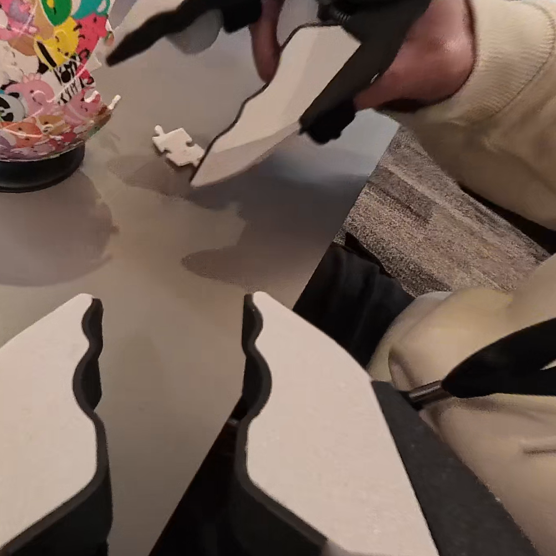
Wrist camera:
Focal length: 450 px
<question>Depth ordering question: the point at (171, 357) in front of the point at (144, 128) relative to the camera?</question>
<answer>yes</answer>
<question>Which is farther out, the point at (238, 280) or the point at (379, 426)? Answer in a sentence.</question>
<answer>The point at (238, 280) is the more distant one.</answer>
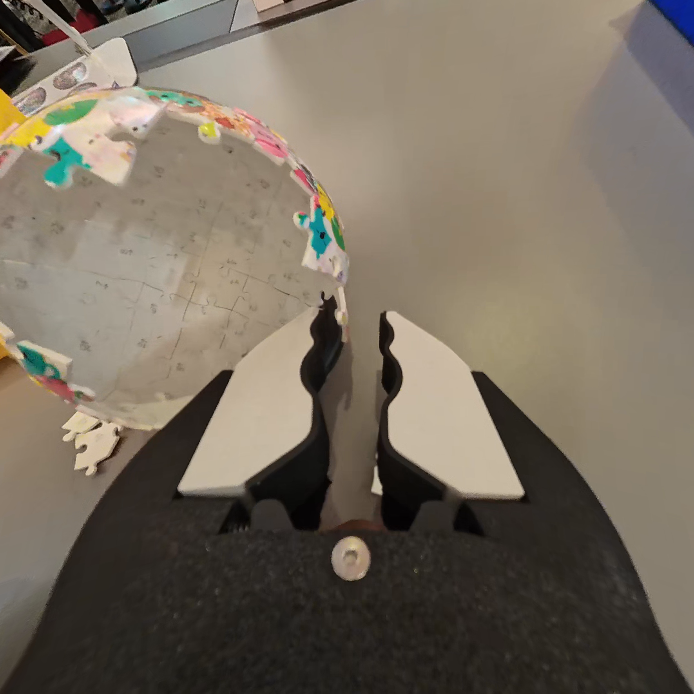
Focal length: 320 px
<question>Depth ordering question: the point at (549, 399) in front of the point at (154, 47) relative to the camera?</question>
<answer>yes</answer>
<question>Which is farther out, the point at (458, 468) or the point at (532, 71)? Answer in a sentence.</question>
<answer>The point at (532, 71) is the more distant one.</answer>
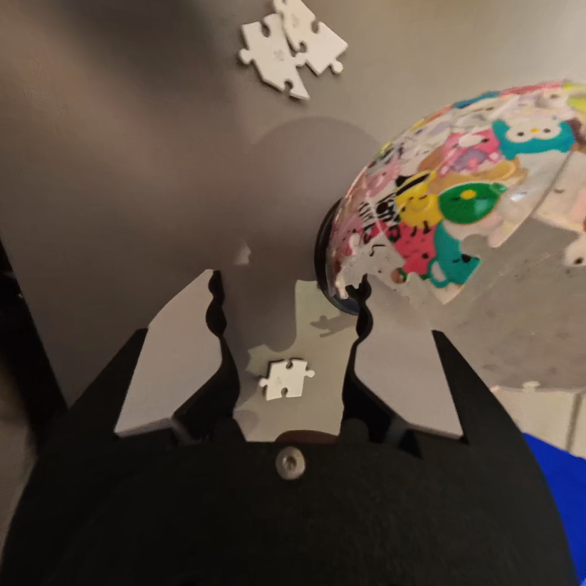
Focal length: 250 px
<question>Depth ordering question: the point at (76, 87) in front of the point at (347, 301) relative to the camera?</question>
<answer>yes</answer>
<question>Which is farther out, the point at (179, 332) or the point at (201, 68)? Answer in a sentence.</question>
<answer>The point at (201, 68) is the more distant one.</answer>
